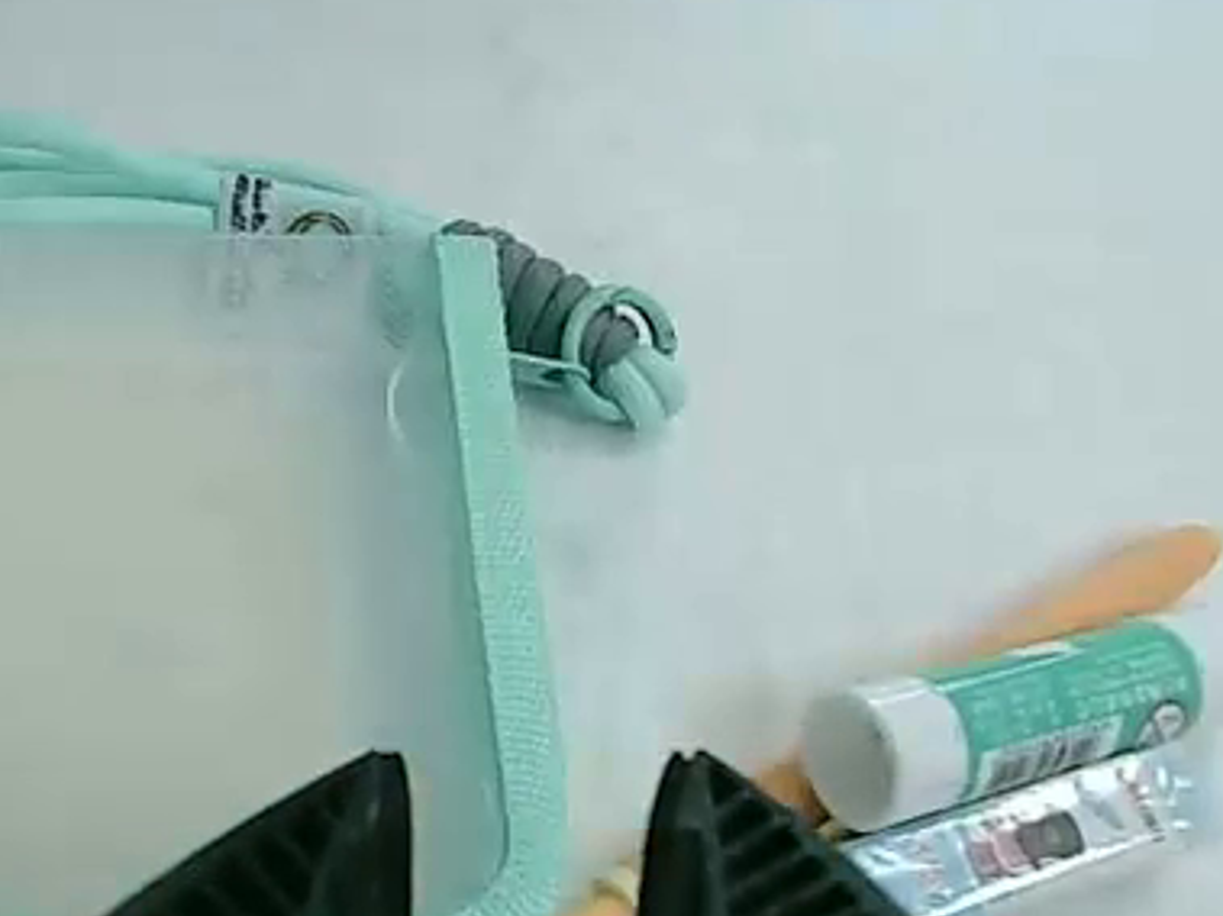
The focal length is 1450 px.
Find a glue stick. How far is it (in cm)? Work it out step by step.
Pixel: (898, 749)
Opposite edges: (1019, 651), (1056, 771)
Size in pixels = sqrt((1056 - 1019)^2 + (771 - 651)^2) = 126 px
Real size: about 1.8 cm
Depth = focal length * real size / size in pixels = 1450 * 1.8 / 126 = 20.7 cm
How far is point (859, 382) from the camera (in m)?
0.27
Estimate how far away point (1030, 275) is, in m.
0.29
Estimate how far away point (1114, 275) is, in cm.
29.8
